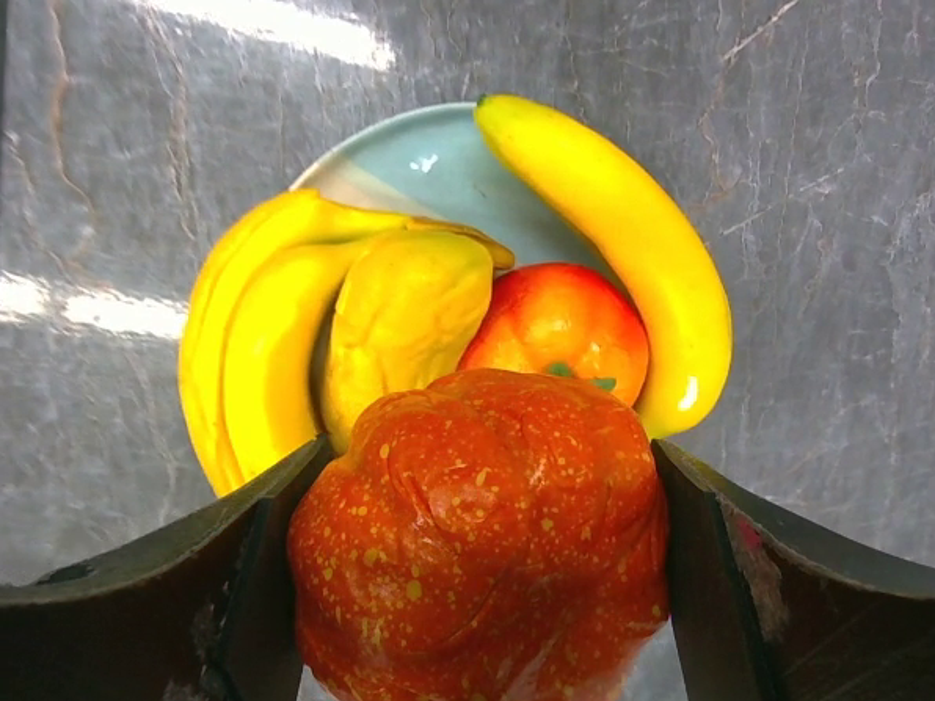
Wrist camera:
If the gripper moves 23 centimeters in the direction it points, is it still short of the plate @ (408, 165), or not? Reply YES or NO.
NO
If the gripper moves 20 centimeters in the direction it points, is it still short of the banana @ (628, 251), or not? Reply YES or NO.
NO
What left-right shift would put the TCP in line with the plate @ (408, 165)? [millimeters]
Left: 36 millimeters
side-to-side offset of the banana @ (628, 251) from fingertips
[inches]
Right: 2.0 inches
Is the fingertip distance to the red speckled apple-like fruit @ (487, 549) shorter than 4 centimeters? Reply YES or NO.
NO
